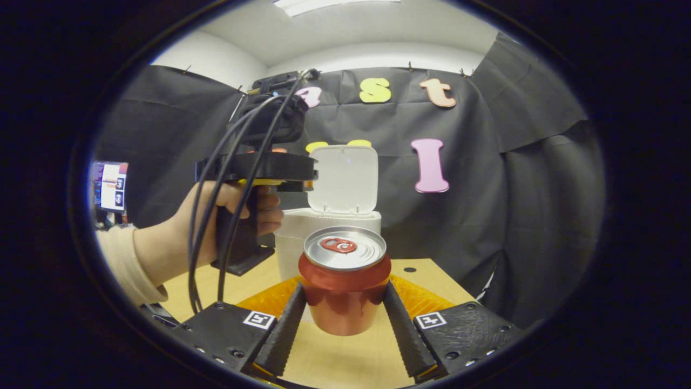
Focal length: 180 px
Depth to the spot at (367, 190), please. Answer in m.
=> 0.454 metres
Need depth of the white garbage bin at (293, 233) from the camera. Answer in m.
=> 0.289 metres
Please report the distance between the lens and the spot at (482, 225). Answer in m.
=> 0.669 metres
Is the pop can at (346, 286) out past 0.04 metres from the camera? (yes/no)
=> Yes
